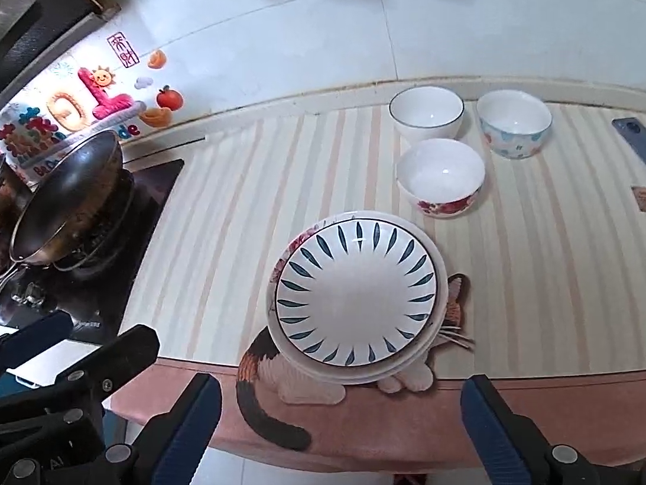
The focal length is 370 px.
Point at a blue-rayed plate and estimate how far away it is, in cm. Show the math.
Location: (357, 283)
Opposite edges: (271, 286), (439, 294)
Size in the image = sqrt((439 - 271)^2 + (294 - 286)^2) = 168 px
Physical size ≈ 18.9 cm
Distance = focal length * physical size / size in the image = 370 * 18.9 / 168 = 41.6 cm
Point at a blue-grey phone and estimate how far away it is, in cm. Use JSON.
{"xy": [632, 131], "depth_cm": 44.8}
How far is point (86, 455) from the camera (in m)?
0.094
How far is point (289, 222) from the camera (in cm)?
52.3
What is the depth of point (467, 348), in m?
0.379
